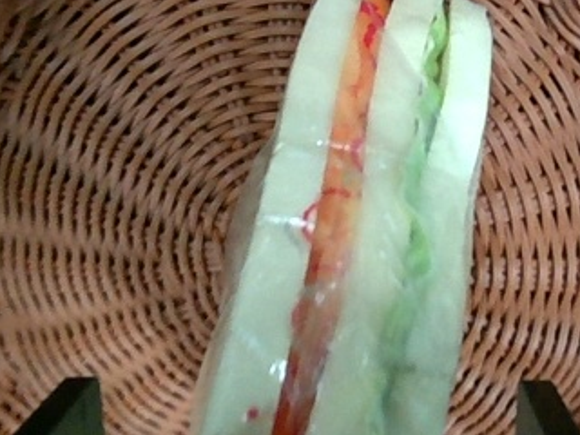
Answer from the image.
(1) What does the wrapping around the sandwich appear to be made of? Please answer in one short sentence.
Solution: The wrapping appears to be made of clear plastic.
(2) Please compare the point at (441, 321) and the point at (182, 149) and say which is nearer to the camera. Tell me briefly.
Solution: It looks like the point at (441, 321) is nearer.
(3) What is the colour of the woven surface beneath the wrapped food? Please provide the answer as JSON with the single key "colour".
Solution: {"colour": "brown"}
(4) What's the depth to the reddish-brown wicker basket seen at (57, 84)? Tell me briefly.
Solution: Somewhere near 22.8 centimeters.
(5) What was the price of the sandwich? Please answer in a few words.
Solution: Cannot be determined from the photo.
